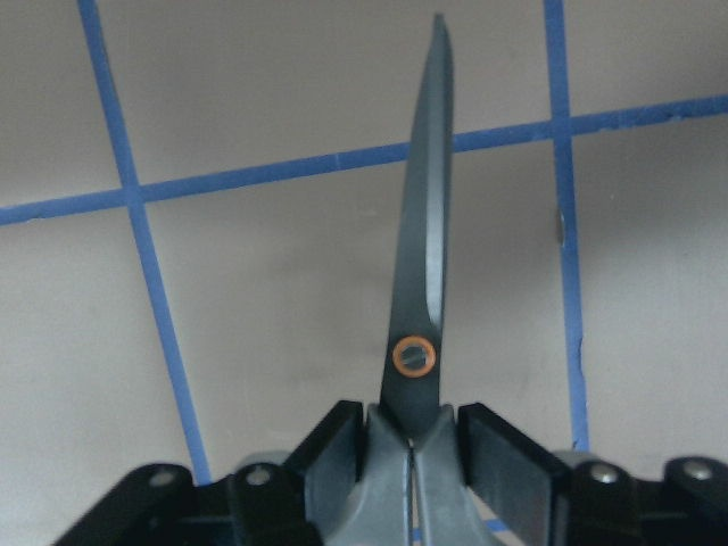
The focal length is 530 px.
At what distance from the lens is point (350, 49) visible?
274 mm

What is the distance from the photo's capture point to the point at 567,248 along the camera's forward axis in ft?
0.950

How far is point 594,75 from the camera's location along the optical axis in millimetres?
275

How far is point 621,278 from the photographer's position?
29.3 centimetres

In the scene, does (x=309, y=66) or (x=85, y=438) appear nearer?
(x=309, y=66)

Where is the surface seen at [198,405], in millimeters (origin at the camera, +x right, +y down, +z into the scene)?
(-100, 79, 309)

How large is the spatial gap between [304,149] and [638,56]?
18.2 centimetres

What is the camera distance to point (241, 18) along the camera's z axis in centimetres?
27.3

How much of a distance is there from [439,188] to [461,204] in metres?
0.157

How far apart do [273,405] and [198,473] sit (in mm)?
66

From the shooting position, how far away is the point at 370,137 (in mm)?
281

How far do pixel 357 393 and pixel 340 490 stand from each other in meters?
0.186

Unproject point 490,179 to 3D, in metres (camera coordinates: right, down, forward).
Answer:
(0.066, -0.050, 0.284)

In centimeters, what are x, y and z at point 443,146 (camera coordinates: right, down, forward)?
(1.9, -3.2, 13.6)

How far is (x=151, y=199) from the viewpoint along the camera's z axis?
29.0 centimetres

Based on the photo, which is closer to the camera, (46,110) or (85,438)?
(46,110)

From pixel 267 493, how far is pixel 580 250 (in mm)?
244

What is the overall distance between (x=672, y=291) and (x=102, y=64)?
33.4 centimetres

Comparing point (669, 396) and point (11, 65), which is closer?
point (11, 65)

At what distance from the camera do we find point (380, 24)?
27.2cm

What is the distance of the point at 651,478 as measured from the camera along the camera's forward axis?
1.051 feet
